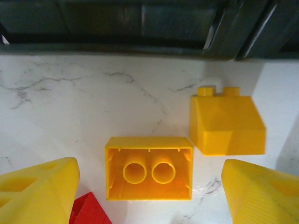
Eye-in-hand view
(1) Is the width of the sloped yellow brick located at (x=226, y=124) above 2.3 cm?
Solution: Yes
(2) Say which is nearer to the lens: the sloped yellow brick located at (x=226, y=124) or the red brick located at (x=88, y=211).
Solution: The sloped yellow brick
